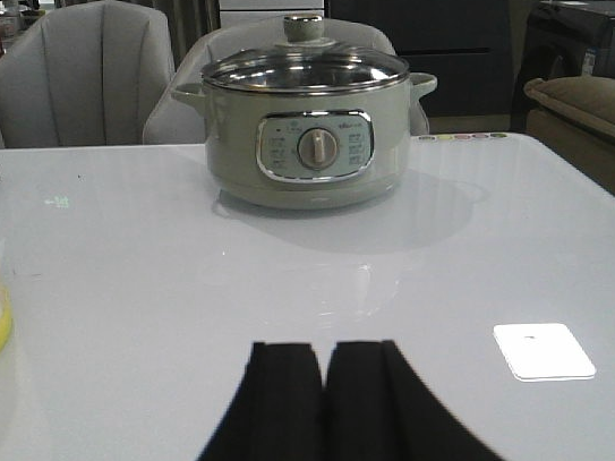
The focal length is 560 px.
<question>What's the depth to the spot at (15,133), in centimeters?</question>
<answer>142.3 cm</answer>
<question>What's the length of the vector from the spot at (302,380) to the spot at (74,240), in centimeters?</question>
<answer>53.0 cm</answer>
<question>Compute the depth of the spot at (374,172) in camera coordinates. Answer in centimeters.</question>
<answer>59.6 cm</answer>
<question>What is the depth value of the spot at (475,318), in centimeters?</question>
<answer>43.2 cm</answer>
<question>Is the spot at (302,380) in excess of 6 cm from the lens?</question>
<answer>yes</answer>
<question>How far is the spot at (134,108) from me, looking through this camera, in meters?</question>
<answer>1.415 m</answer>
